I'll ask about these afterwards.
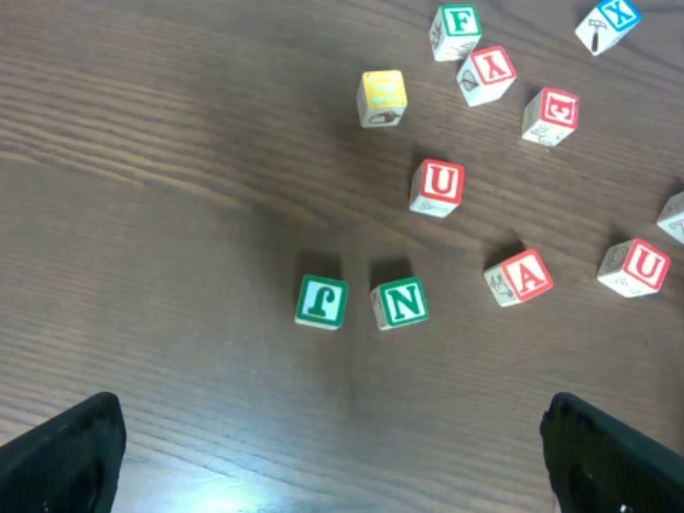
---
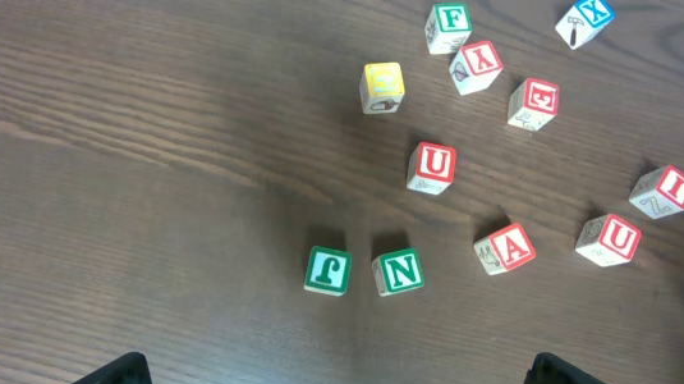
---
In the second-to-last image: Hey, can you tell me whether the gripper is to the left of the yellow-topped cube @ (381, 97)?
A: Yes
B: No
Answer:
A
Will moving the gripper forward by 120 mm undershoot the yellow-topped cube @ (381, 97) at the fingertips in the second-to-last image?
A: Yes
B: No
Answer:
A
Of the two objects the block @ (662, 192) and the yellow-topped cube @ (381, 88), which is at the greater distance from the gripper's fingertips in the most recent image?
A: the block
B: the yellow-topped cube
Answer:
A
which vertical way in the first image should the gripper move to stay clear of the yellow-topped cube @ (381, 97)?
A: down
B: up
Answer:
A
